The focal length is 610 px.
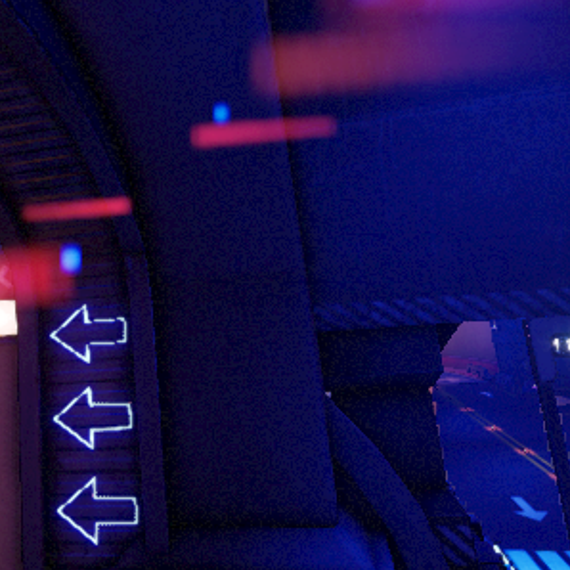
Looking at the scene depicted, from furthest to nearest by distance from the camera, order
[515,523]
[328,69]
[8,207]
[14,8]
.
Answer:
[515,523] > [328,69] > [8,207] > [14,8]

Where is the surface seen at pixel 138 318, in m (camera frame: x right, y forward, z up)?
(-2.50, 10.31, -0.55)

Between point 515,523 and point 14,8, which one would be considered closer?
point 14,8

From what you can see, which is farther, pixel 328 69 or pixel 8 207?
pixel 328 69

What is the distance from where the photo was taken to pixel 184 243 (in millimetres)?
10306

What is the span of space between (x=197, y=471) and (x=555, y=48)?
873 centimetres

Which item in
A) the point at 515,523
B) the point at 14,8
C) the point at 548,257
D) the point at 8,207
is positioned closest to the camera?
the point at 14,8

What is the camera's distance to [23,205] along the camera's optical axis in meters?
9.70

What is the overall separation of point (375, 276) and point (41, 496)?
7.19 metres

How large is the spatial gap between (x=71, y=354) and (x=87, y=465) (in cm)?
182

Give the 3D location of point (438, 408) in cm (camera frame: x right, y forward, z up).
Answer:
(1075, 5136, -863)

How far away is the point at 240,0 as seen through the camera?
283 inches

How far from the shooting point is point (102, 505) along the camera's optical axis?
10.5 m

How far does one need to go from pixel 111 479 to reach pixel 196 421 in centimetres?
171

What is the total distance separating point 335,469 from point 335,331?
2821 millimetres

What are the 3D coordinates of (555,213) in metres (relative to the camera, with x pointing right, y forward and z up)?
(4.51, 11.67, 1.35)

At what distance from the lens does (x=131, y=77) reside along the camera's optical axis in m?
8.10

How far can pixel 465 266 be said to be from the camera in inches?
490

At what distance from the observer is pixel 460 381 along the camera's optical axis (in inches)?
2630

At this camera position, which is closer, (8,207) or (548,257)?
(8,207)

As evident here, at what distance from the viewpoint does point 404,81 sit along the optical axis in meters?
10.2

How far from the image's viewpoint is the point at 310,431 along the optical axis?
10403mm

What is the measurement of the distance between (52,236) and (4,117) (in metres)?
2.72
